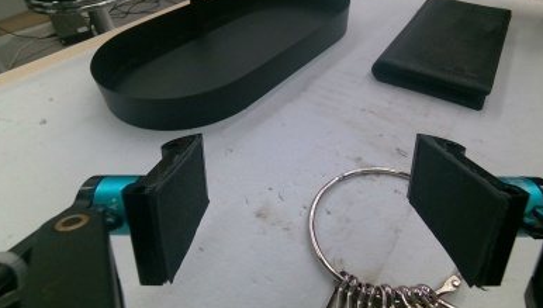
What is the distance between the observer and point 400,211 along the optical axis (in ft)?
0.577

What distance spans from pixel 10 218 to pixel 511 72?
408 millimetres

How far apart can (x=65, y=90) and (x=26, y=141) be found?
0.069 metres

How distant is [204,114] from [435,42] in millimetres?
226

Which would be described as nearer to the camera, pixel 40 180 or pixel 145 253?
pixel 145 253

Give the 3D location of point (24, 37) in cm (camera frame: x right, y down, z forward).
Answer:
(-144.9, -68.7, 180.6)

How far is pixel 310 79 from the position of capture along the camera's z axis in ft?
0.912

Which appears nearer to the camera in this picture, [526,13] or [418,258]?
[418,258]

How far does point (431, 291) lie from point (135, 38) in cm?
32.3

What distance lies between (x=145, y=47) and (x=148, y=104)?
13.1 centimetres

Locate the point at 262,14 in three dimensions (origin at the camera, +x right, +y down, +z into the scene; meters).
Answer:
(-0.012, -0.180, 0.389)

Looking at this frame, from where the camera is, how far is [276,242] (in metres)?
0.166

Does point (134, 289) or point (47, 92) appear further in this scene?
point (47, 92)

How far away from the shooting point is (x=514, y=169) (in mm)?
195

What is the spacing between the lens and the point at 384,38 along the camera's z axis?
0.332 m

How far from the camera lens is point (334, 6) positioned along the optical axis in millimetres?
373

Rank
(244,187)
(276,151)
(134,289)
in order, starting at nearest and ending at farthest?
(134,289)
(244,187)
(276,151)

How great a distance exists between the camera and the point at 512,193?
0.212 ft

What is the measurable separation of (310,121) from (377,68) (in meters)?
0.088

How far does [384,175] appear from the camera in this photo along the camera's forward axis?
0.195 m

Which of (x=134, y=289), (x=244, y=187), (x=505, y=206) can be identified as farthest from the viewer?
(x=244, y=187)

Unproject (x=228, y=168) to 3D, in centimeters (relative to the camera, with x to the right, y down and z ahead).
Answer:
(-2.9, 0.9, 20.5)

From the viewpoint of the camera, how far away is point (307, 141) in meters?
0.221
